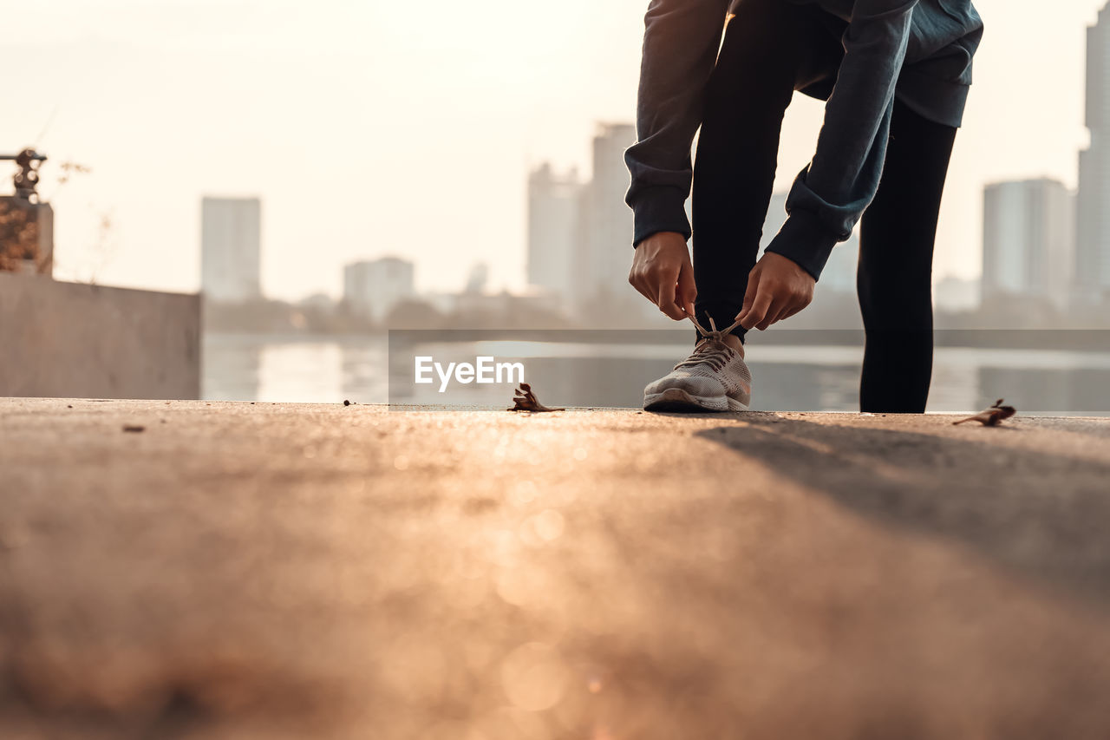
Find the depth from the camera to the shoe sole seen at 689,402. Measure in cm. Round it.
173
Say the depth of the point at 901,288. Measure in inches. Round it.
79
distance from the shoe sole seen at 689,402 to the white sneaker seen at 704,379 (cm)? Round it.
5
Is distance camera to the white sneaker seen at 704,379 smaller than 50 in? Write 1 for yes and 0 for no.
0
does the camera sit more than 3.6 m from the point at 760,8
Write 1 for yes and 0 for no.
0
